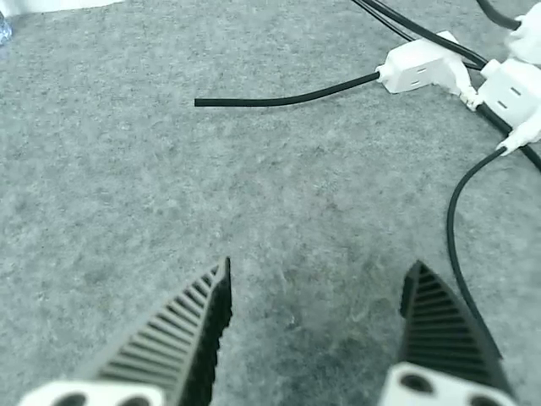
The camera is separated from pixel (270, 360) by 17.8 cm.
The camera is separated from pixel (505, 277) by 19.5 cm.
The camera is separated from pixel (193, 125) by 23.8 cm.
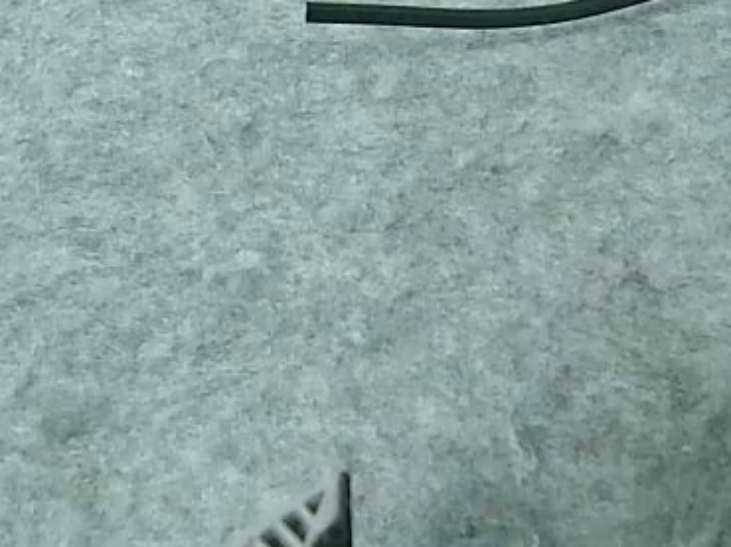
The camera is separated from pixel (242, 429) by 18.2 cm.
The camera is separated from pixel (668, 99) by 20.8 cm.
The camera is separated from pixel (587, 78) by 21.1 cm.
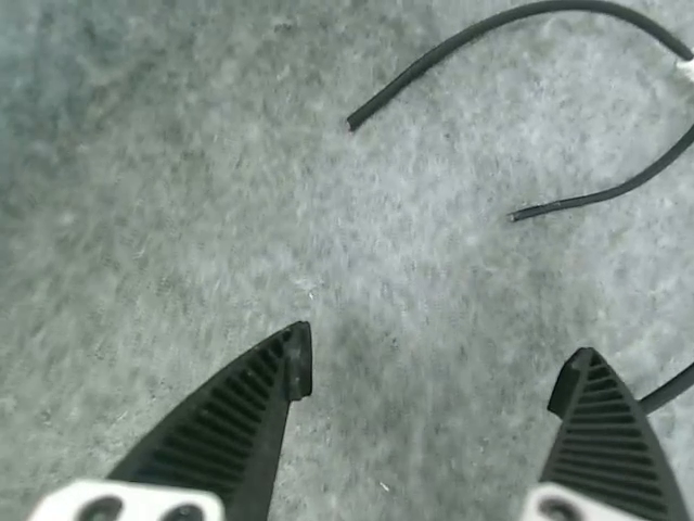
The camera is separated from pixel (588, 186) by 18.2 cm.
The camera is separated from pixel (185, 304) by 16.1 cm.
The camera is separated from pixel (369, 481) by 17.6 cm.
